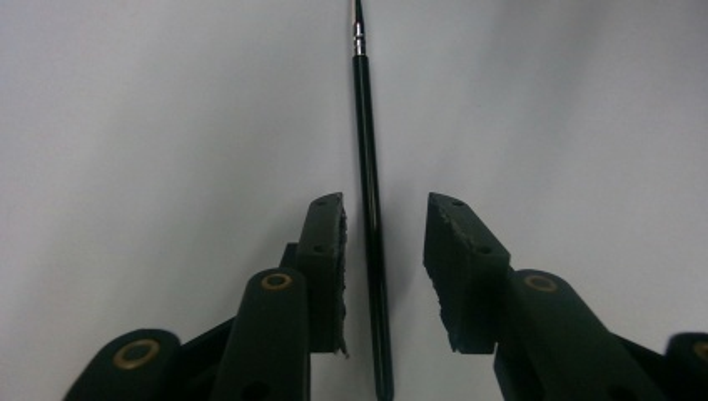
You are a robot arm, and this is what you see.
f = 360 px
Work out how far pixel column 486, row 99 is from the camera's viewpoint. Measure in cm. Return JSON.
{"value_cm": 13.5}

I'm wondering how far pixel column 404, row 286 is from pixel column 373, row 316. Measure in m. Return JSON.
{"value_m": 0.015}

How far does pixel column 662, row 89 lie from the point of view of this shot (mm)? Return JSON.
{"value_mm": 137}

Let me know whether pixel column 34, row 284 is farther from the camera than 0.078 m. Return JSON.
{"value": true}

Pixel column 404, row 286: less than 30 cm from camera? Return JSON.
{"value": true}

